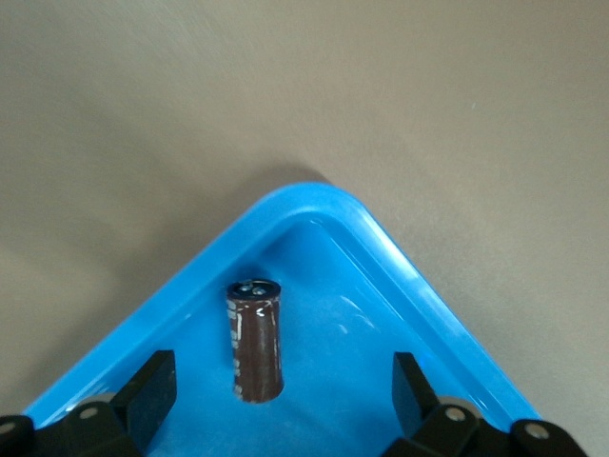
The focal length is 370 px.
(1) If the hand keeps moving straight where it points, how far until the fingertips are level with the dark electrolytic capacitor at (255, 339)? Tell me briefly.
Solution: Approximately 0.017 metres.
(2) If the gripper were to line up with the dark electrolytic capacitor at (255, 339), would it shift left or right? Tell me briefly.
Solution: Left, I think.
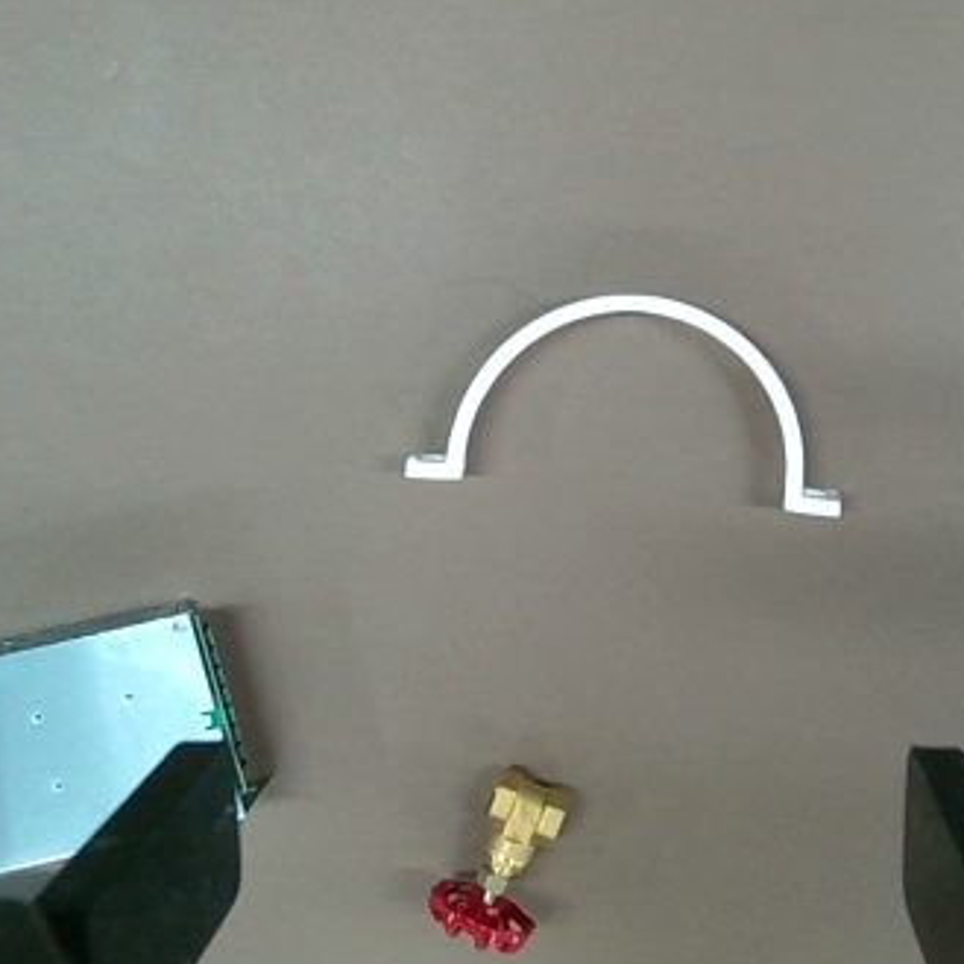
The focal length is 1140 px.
(3) If the hand keeps moving straight where it points, how far until the fingertips are level with the grey metal box at (89, 736)? Tell me briefly.
Solution: Approximately 0.330 metres.
(4) If the gripper were to line up with the grey metal box at (89, 736), would it shift left or right? Tell me briefly.
Solution: Left, I think.
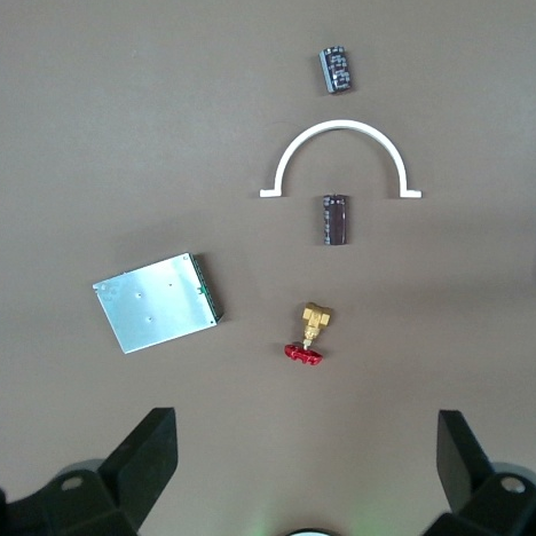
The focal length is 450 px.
(5) If the hand keeps moving straight where it points, how far until the fingertips are level with the dark brown cylindrical capacitor at (336, 218)? Tell me briefly.
Solution: Approximately 0.394 metres.
(6) If the gripper were to line up with the red handwheel at (304, 355), would it shift left or right? Tell me briefly.
Solution: Left, I think.
